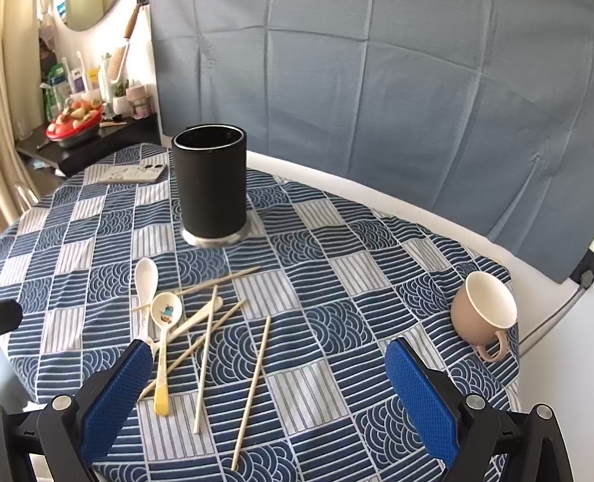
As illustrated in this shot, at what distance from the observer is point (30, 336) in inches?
10.06

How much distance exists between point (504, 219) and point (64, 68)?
57.76 inches

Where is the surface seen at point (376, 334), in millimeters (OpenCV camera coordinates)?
(104, 117, 347)

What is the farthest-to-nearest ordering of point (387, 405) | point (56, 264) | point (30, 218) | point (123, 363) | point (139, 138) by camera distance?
point (139, 138)
point (30, 218)
point (56, 264)
point (387, 405)
point (123, 363)

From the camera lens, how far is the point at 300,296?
15.01 inches

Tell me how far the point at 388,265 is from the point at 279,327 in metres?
0.210

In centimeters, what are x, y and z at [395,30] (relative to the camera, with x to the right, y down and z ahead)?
(18.4, -37.0, 38.5)

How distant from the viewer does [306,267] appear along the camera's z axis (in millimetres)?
419

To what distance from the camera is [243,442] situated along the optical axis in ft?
0.758

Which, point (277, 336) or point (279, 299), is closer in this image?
point (277, 336)

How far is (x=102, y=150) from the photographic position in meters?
0.618

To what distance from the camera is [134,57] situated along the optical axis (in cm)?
64.3

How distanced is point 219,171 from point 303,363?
10.33 inches

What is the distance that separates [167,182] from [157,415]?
0.468m

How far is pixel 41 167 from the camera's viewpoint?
2.447 ft

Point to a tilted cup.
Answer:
(484, 313)

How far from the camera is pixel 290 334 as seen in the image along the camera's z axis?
1.099ft

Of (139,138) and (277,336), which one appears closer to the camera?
(277,336)
